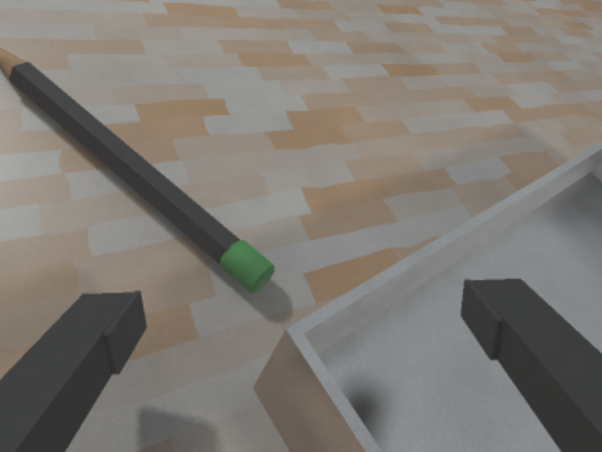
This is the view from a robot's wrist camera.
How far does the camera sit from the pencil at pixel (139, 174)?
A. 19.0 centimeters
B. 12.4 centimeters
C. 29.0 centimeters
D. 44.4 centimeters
B.
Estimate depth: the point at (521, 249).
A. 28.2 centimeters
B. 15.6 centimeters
B.
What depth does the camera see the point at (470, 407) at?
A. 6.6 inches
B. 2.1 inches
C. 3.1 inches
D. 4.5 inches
D.
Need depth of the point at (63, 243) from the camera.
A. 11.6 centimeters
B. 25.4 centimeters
A.
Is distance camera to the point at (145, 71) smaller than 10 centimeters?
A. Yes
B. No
B.
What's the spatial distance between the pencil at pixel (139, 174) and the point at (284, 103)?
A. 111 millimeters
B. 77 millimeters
B.
